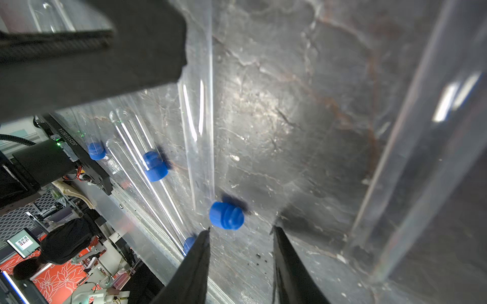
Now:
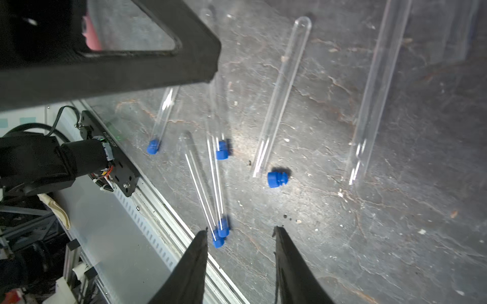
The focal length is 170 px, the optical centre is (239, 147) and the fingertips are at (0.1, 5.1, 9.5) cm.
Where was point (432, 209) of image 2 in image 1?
out of view
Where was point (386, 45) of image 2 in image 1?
out of view
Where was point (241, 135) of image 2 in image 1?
[172, 144]
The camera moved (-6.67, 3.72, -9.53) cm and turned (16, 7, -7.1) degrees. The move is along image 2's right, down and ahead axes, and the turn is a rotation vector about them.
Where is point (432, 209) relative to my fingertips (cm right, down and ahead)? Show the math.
Match in image 1: out of view, so can't triangulate
Depth by eye ≈ 13.9 cm
Right of the camera ≈ 15.7 cm
Down from the camera ≈ 4.8 cm
From the fingertips = (right, down, depth) - fingertips = (15.7, 4.8, 13.9) - (0.1, 5.1, 9.5) = (15.6, -0.3, 4.4) cm
Is that point where the fingertips would close? no
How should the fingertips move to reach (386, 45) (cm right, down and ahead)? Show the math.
Match in image 1: out of view, so can't triangulate
Depth by eye ≈ 13.3 cm
Right of the camera ≈ 11.5 cm
Down from the camera ≈ -7.4 cm
From the fingertips = (right, down, depth) - fingertips = (11.5, -7.4, 13.3) - (0.1, 5.1, 9.5) = (11.4, -12.5, 3.8) cm
Is that point where the fingertips would close? no
